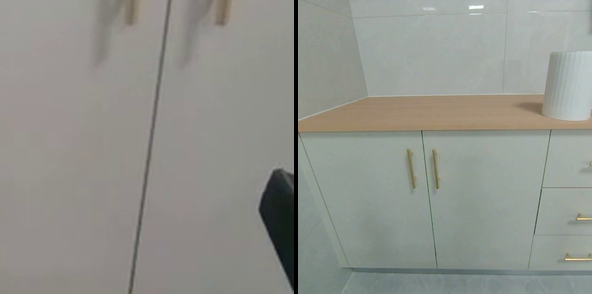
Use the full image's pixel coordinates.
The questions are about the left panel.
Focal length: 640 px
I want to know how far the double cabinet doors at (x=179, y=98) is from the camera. 66.6 centimetres
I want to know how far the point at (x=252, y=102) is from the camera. 68.7 centimetres
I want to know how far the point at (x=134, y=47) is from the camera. 63.1 centimetres
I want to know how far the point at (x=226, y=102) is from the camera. 68.0 centimetres
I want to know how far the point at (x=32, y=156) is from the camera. 65.8 centimetres
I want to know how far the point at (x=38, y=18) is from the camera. 59.5 centimetres
